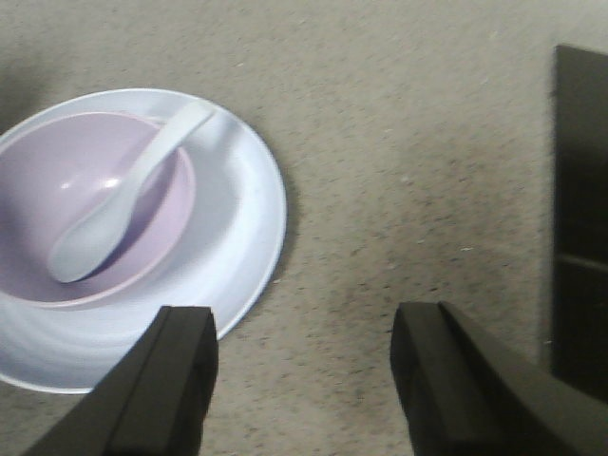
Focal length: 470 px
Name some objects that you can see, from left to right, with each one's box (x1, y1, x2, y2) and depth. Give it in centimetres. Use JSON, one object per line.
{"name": "white plate", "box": [0, 89, 286, 393], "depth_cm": 33.2}
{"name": "pink bowl", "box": [0, 112, 196, 307], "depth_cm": 32.9}
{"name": "white spoon", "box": [48, 101, 215, 283], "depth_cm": 31.5}

